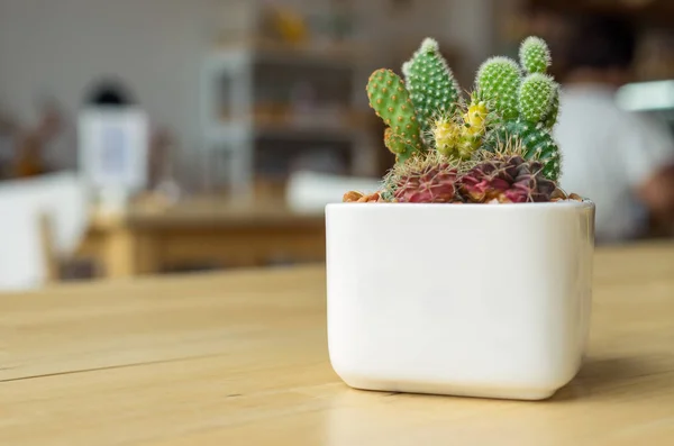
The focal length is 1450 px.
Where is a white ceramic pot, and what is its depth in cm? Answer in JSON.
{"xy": [458, 296], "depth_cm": 49.6}
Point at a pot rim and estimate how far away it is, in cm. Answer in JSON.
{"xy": [465, 206], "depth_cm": 49.2}
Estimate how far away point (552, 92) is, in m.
0.508
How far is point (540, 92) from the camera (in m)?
0.507
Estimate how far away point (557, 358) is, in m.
0.494
